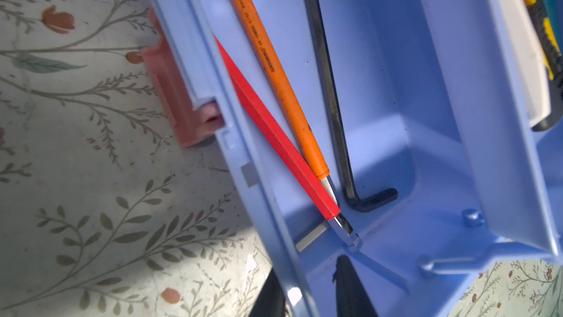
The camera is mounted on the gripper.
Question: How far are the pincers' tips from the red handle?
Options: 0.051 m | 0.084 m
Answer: 0.084 m

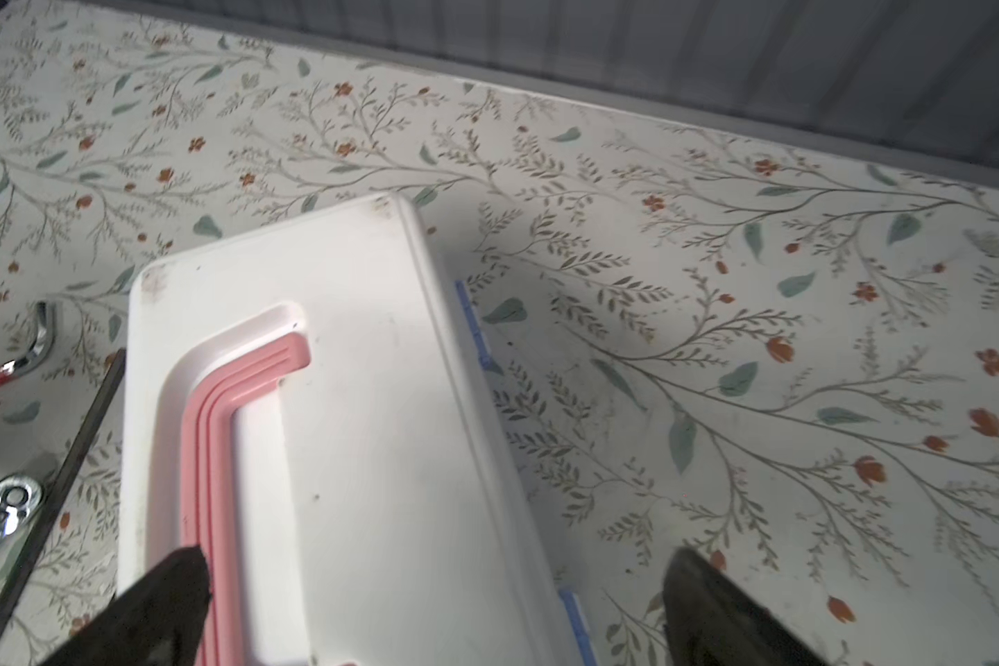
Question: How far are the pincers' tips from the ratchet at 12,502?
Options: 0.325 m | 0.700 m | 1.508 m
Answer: 0.325 m

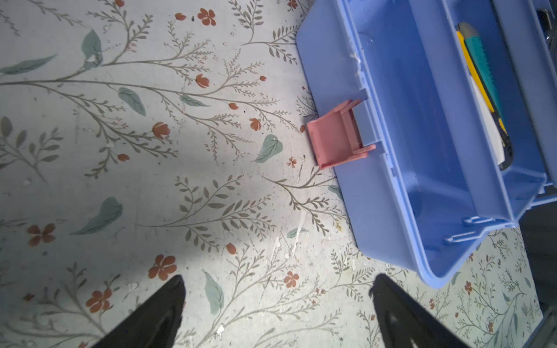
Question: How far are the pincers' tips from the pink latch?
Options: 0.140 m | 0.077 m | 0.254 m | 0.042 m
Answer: 0.140 m

